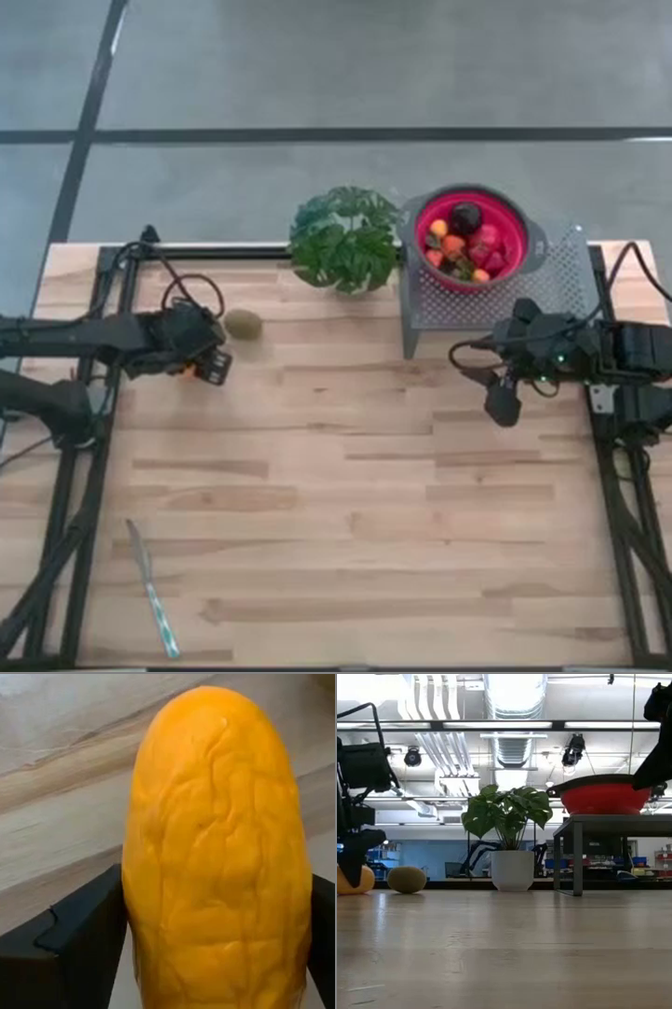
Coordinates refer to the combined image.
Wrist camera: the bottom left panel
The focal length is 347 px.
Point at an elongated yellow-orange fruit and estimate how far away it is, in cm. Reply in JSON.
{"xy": [218, 838], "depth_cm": 7.5}
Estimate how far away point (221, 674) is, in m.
0.133
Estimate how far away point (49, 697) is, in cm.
14.0
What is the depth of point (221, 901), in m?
0.074
